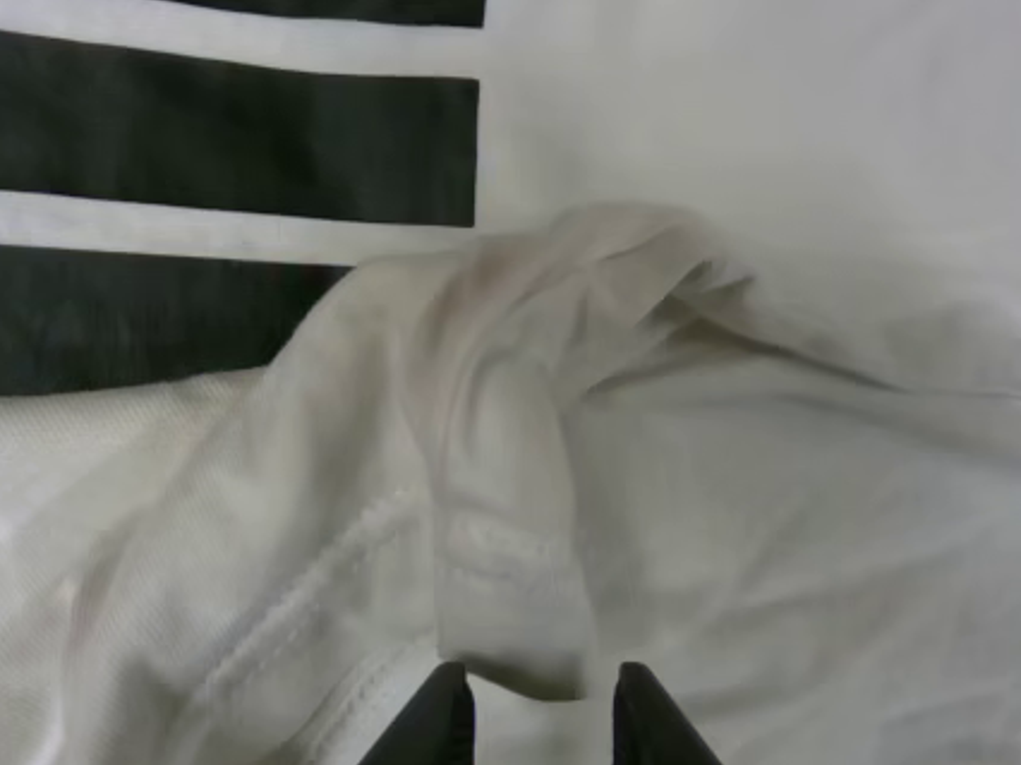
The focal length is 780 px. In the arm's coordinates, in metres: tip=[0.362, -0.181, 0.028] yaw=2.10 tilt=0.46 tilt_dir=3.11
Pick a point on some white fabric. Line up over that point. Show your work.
White fabric: at (545, 476)
Spot straight below the gripper: (495, 624)
Error right in the image ≈ 0.007 m
Error up in the image ≈ 0.024 m
Image right, in the arm's axes = (cos(yaw), sin(yaw)) = (cos(2.10), sin(2.10)) = (-0.505, 0.863)
Image up, in the arm's axes = (-sin(yaw), cos(yaw)) = (-0.863, -0.505)
Move = error right × image right + error up × image up = 0.007 × (-0.505, 0.863) + 0.024 × (-0.863, -0.505) = (-0.024, -0.006) m
New position = tip + move = (0.362, -0.181) + (-0.024, -0.006) = (0.338, -0.187) m
Distance to move = √((-0.024)² + (-0.006)²) = 0.025 m
Already lined up (within 0.02 m)? 0.025 ≥ 0.02, so no
